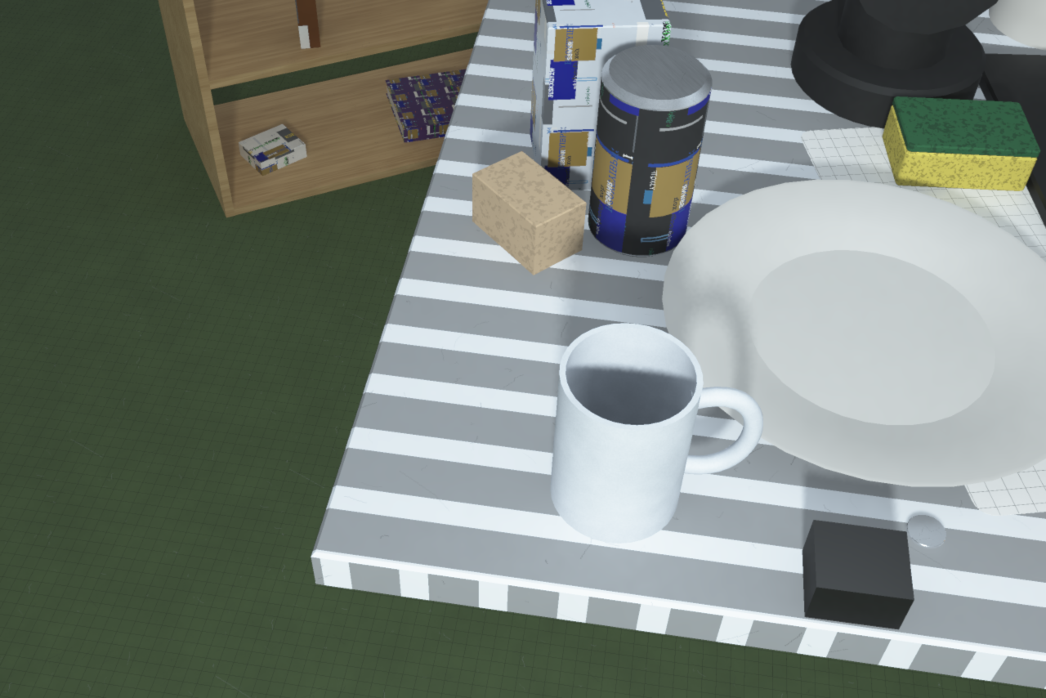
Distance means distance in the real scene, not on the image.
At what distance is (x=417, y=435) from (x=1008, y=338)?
36.4cm

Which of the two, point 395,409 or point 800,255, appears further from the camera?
point 800,255

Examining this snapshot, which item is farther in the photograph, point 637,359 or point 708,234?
point 708,234

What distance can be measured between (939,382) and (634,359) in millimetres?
207

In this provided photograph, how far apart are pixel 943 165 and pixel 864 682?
0.71 metres

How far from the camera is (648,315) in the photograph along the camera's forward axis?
72.4 centimetres

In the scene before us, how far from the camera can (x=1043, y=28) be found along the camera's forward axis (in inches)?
36.84

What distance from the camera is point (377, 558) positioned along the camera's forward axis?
59.6 centimetres

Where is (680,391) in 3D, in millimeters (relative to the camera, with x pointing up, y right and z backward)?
(-21, 80, -593)

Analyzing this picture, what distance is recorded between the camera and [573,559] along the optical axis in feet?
1.97

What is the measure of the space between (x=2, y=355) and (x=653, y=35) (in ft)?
3.95

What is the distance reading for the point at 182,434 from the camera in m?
1.51

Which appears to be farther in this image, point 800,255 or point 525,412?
point 800,255

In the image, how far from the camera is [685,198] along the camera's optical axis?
73.3cm

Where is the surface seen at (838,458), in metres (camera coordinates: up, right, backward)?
(-0.059, 0.170, -0.629)

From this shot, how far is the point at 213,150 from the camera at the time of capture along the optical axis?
1.72 meters

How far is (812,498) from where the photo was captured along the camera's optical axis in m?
0.63
